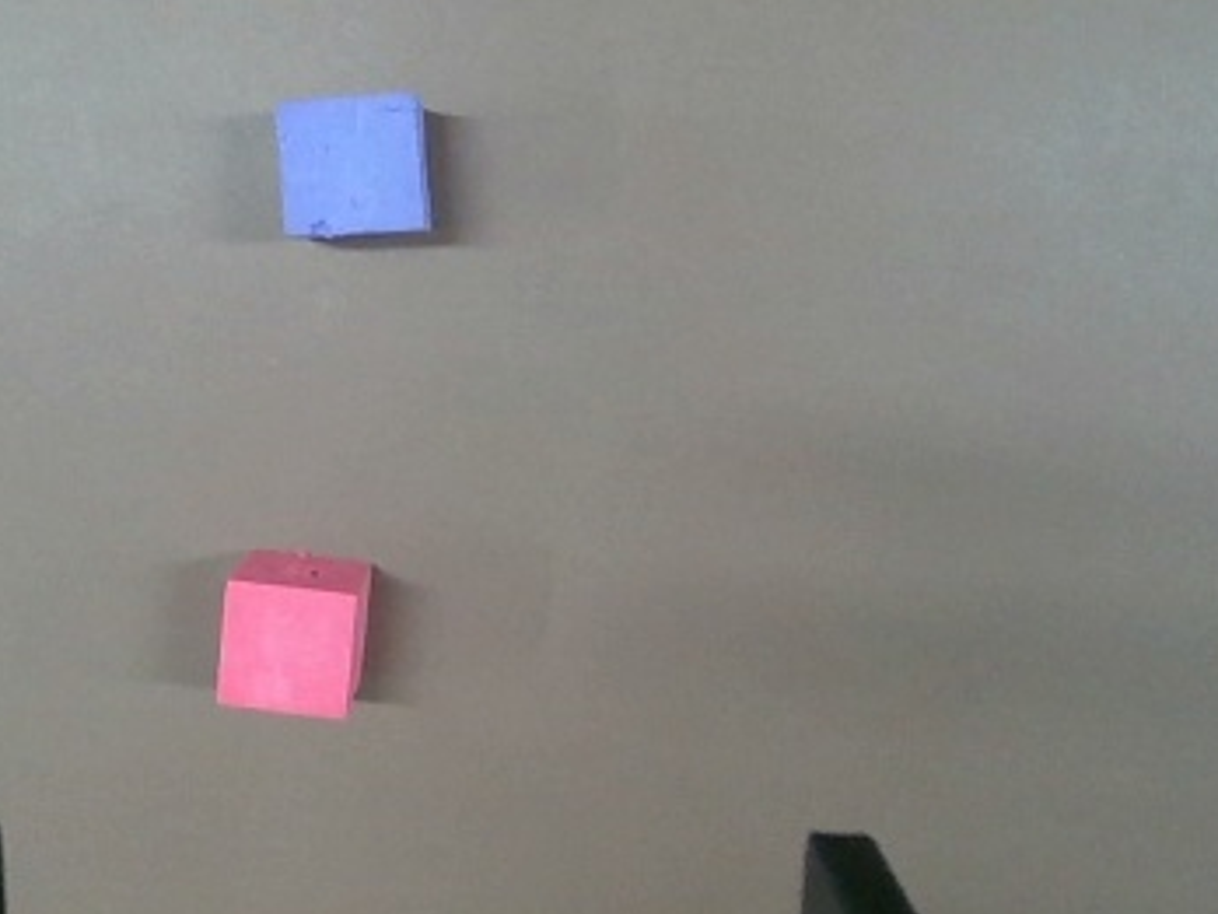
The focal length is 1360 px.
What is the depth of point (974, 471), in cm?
65.6
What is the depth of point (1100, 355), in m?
0.650
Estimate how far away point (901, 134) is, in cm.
64.1
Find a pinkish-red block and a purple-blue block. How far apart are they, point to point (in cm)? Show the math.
Pinkish-red block: pixel (295, 611), depth ≈ 61.2 cm
Purple-blue block: pixel (351, 152), depth ≈ 59.1 cm
Offset across the image ≈ 20.5 cm
Depth offset = 61.2 − 59.1 = 2.1 cm
Total distance = √(offset across the image² + depth offset²) = √(20.5² + 2.1²) = 20.6 cm
